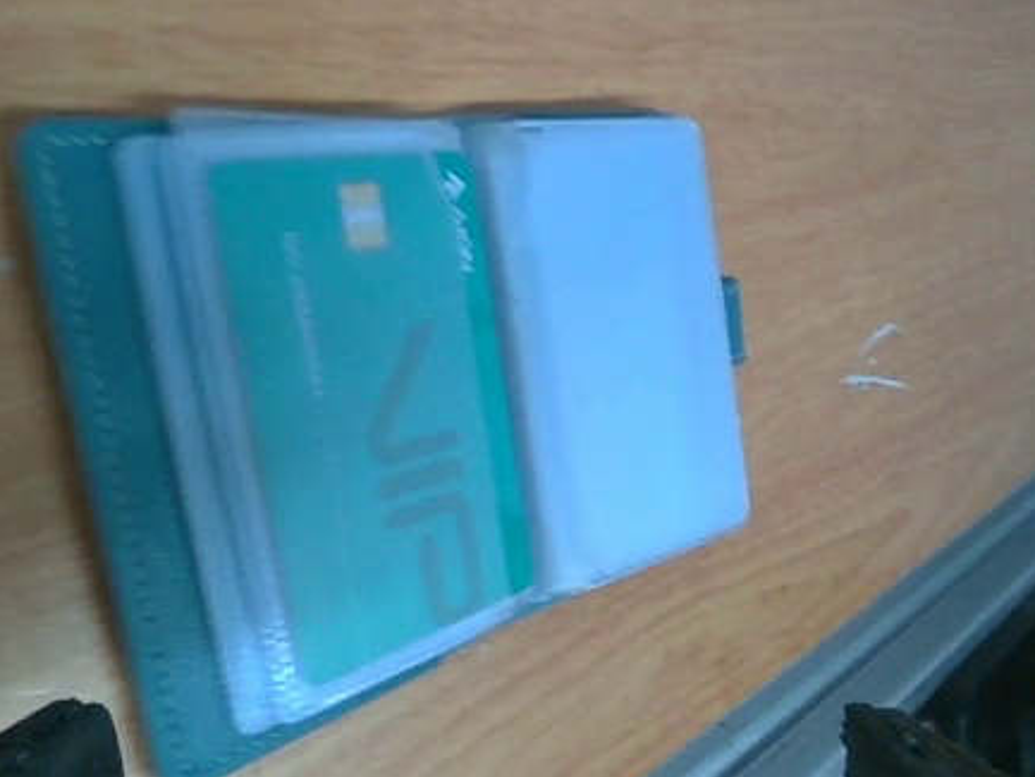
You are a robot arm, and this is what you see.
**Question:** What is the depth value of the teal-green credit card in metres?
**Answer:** Relative to the camera, the teal-green credit card sits at a depth of 0.16 m.

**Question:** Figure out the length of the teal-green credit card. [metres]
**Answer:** The actual length of the teal-green credit card is close to 0.09 m.

